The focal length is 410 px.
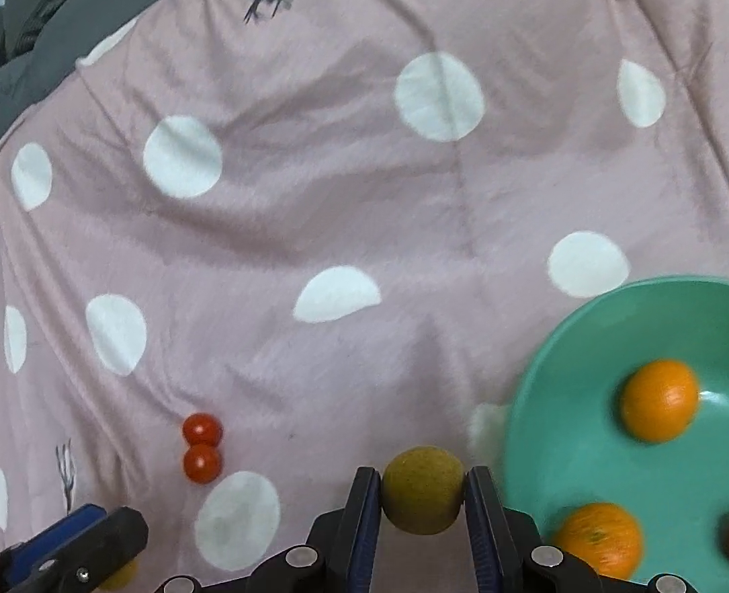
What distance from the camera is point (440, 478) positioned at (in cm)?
10.5

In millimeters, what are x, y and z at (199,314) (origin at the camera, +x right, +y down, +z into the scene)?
(-139, 10, 328)

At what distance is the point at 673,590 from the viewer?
0.047 meters

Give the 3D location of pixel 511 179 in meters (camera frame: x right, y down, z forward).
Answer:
(0.117, -0.101, 0.319)

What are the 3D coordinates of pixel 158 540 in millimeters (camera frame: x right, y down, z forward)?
(-157, 163, 234)

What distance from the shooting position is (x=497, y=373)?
0.248 m

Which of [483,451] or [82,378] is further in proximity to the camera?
[82,378]

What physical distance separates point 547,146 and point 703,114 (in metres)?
0.168

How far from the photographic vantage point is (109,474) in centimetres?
26.3

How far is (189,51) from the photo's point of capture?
272 mm

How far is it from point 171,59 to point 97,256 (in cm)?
17.8

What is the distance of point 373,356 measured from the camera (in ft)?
0.889

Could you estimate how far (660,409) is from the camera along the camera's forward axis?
16.1cm

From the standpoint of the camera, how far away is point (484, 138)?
0.304 meters

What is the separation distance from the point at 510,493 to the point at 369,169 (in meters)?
0.253

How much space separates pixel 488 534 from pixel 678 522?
0.152 meters

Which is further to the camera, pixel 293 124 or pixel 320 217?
pixel 320 217

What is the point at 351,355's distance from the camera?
10.88 inches

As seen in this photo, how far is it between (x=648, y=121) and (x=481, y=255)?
21.8cm

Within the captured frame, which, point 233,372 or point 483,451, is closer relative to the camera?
point 483,451

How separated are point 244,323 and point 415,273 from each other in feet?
0.468
